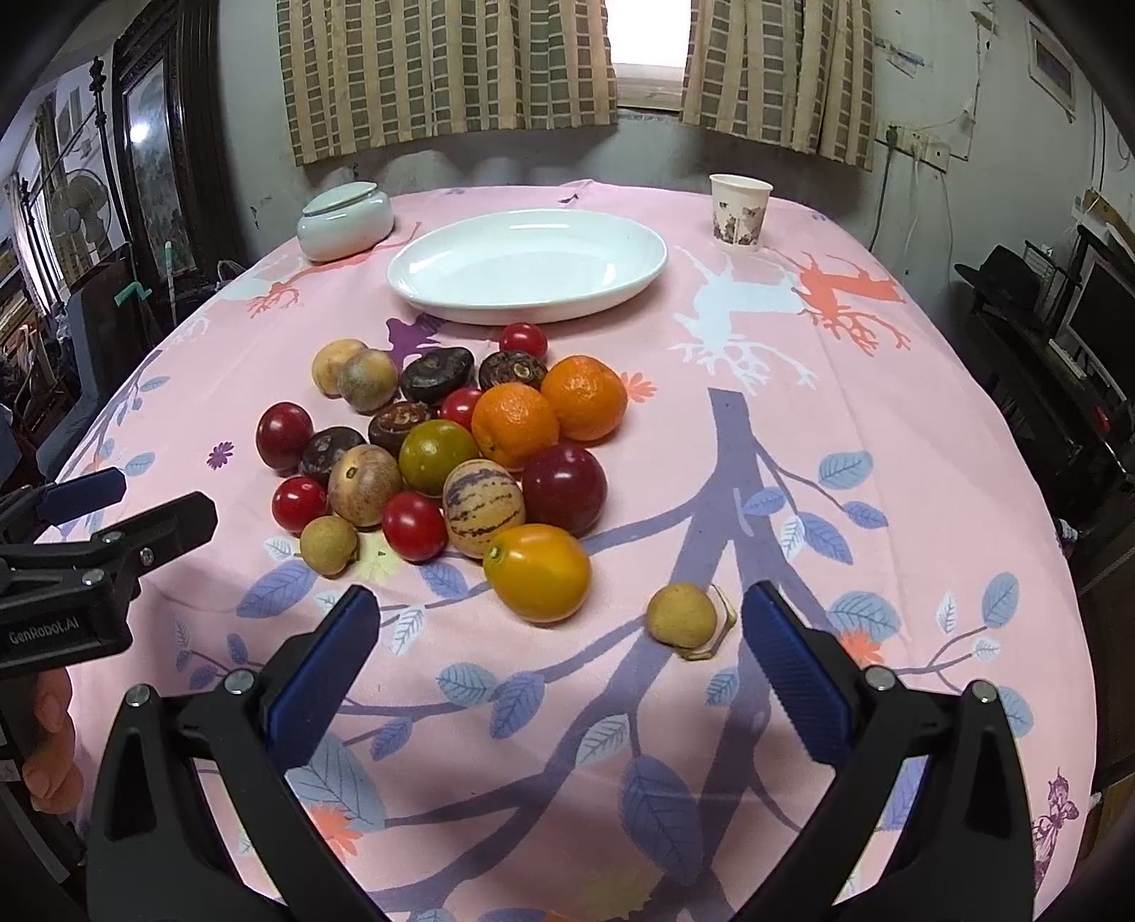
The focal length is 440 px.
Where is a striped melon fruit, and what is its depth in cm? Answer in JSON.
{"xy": [484, 506], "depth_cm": 17.2}
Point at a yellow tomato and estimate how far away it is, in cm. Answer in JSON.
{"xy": [538, 571], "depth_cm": 15.5}
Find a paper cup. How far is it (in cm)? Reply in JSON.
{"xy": [740, 212], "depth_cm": 39.1}
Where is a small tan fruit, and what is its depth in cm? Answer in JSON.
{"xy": [680, 613], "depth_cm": 15.3}
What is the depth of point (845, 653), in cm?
7.0
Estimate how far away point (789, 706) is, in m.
0.078
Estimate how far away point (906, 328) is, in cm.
30.2
